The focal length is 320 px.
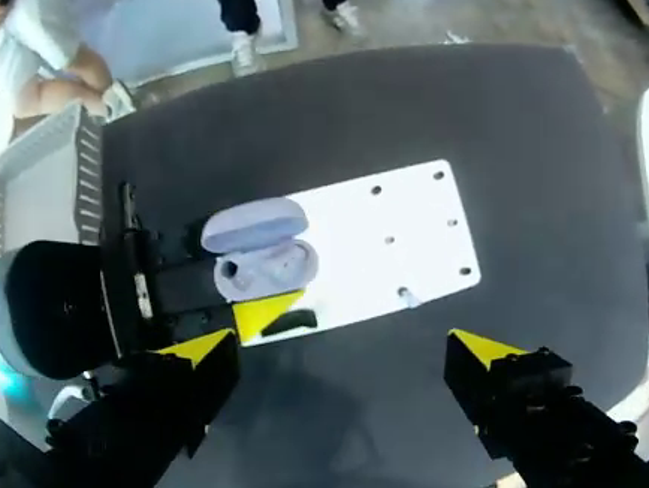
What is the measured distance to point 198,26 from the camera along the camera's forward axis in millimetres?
1036

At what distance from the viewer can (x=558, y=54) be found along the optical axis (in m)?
0.361

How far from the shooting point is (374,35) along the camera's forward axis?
1130 mm

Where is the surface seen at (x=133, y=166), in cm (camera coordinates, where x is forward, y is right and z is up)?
(37.0, -26.5, 10.0)

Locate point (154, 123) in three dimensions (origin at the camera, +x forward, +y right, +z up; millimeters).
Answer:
(374, -242, 162)

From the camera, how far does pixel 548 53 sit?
0.362 metres

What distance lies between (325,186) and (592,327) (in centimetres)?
43.6

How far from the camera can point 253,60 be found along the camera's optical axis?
93.3 centimetres

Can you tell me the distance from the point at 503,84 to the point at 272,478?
63.7 centimetres

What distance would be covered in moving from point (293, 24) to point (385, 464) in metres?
1.311

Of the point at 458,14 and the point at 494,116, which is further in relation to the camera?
the point at 458,14

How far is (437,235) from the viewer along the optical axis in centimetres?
34.7

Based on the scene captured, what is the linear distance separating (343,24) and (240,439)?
138.9cm

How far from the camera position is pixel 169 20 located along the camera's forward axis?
98.0 centimetres

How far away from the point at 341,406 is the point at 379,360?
7.3 cm

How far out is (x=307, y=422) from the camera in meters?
0.340

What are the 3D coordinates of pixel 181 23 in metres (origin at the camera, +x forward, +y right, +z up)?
(1.004, -0.640, 0.914)

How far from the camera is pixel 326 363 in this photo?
13.60 inches

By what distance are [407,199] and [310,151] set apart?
0.127 m

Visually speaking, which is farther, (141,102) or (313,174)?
(141,102)

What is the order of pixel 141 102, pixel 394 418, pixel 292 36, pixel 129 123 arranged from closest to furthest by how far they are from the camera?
1. pixel 394 418
2. pixel 129 123
3. pixel 292 36
4. pixel 141 102

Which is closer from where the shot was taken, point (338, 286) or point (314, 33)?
point (338, 286)

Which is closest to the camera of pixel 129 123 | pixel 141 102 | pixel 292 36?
pixel 129 123
